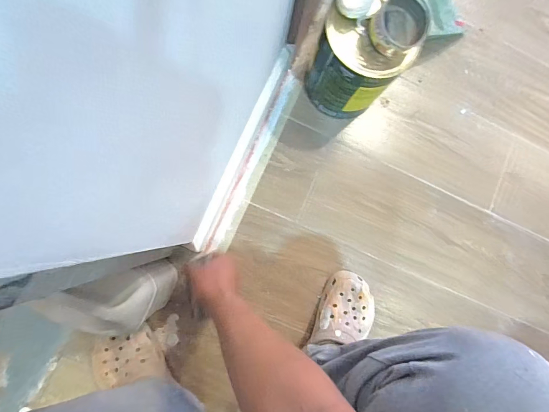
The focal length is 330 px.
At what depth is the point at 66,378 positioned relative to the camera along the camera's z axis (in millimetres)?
638

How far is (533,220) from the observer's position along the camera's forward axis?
77.5cm

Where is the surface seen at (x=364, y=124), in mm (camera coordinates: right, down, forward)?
(203, -182, 729)

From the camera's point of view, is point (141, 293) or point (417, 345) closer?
point (417, 345)

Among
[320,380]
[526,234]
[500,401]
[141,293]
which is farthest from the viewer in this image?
[526,234]

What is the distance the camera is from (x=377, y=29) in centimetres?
50.5

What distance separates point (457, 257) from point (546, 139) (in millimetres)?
370

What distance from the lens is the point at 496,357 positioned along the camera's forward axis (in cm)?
25.8

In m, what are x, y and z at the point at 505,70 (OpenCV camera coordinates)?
(0.557, -0.326, 0.763)

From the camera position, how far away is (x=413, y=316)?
0.71 metres

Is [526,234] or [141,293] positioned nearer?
[141,293]

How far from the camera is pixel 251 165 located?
2.309 ft

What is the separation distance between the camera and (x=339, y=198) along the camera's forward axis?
28.05 inches

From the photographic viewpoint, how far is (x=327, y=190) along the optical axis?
712 mm

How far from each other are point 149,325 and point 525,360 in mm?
603

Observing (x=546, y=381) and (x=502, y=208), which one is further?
(x=502, y=208)

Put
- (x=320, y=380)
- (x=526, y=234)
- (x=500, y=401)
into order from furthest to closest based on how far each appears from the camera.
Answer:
(x=526, y=234), (x=320, y=380), (x=500, y=401)

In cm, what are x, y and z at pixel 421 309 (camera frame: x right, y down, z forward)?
(32.8, 23.0, 71.3)

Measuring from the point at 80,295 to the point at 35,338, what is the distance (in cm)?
29.7

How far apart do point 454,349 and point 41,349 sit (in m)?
0.72

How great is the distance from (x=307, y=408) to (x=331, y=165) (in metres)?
0.51

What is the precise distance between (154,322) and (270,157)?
0.40m

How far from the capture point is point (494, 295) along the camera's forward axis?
72.1 cm
